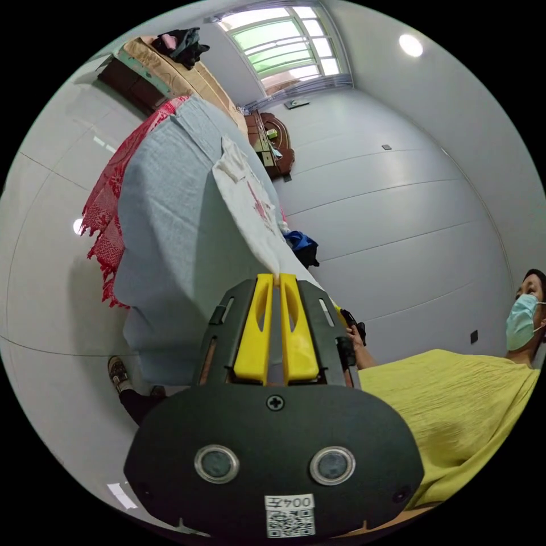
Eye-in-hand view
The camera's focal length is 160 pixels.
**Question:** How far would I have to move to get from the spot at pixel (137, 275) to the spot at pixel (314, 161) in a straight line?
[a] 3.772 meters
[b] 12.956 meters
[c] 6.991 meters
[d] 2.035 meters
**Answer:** [d]

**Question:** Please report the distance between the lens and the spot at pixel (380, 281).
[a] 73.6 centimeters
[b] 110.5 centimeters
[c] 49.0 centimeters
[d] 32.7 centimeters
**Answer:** [b]

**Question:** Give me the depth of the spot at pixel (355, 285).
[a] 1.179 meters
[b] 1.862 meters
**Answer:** [a]

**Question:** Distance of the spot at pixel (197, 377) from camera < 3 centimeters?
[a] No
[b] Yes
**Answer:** [a]

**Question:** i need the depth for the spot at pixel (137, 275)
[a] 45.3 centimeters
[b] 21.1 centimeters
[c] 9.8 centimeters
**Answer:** [b]

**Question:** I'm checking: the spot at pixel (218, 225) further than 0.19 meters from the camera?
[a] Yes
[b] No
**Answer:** [a]

